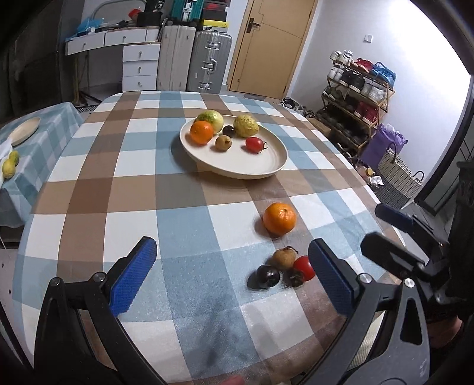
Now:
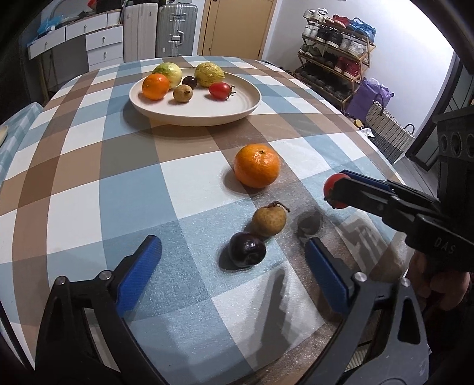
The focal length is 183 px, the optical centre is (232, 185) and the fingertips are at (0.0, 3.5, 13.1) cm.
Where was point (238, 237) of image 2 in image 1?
[263, 268]
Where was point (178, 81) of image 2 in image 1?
[220, 129]
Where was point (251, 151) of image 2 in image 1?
[277, 208]
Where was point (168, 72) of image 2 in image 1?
[213, 120]
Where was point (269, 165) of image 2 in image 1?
[289, 220]
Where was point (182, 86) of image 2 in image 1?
[223, 136]
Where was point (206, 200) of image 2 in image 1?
[241, 239]
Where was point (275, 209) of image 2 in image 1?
[288, 251]
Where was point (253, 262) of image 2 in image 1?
[270, 285]
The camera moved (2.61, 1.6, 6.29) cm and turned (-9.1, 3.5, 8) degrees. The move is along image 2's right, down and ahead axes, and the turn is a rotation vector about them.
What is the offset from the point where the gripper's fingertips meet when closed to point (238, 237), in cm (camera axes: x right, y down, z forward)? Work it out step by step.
Same point in image 1: (263, 268)
Lens distortion: too large to triangulate
Estimated depth ≈ 11.8 cm
Right of the camera = (x − centre x) × depth ÷ focal length = (238 − 232) × 11.8 ÷ 183 = 0.4 cm
Down from the camera = (y − centre y) × depth ÷ focal length = (237 − 185) × 11.8 ÷ 183 = 3.4 cm
Offset = (right, down, depth) − fingertips = (0.4, 3.4, 11.8) − (0.0, 3.5, 13.1) = (0.4, -0.1, -1.3) cm
Between the fingers? yes
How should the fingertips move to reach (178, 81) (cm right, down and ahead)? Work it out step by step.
Same point in image 1: (220, 129)
Lens distortion: too large to triangulate
Estimated depth ≈ 25.9 cm
Right of the camera ≈ -9.0 cm
Down from the camera ≈ -17.3 cm
Offset = (right, down, depth) − fingertips = (-9.0, -17.3, 25.9) − (0.0, 3.5, 13.1) = (-9.0, -20.8, 12.8) cm
Between the fingers? no
